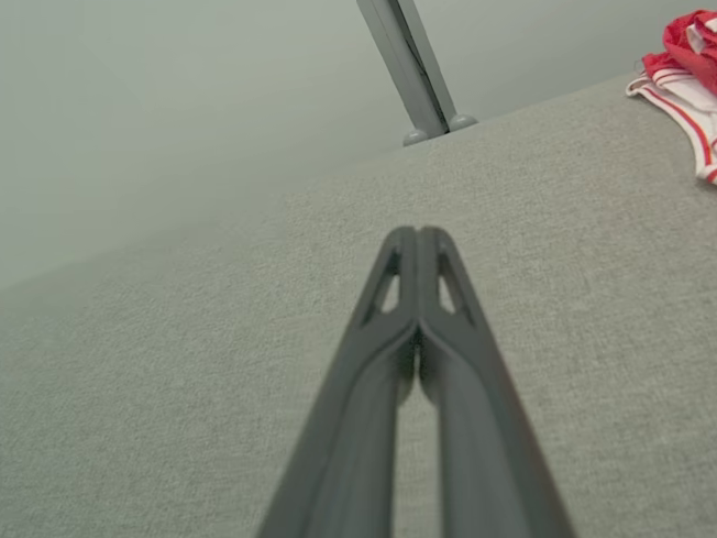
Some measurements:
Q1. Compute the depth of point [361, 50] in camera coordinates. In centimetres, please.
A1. 67 cm.

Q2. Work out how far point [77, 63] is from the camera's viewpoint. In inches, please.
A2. Roughly 30 in from the viewpoint.

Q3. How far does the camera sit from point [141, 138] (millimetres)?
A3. 826 mm or so.

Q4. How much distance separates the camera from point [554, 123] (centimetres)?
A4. Estimated at 37 cm.

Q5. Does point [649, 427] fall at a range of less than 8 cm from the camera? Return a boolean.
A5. false

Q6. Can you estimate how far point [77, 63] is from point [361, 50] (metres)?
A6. It's about 0.40 m.

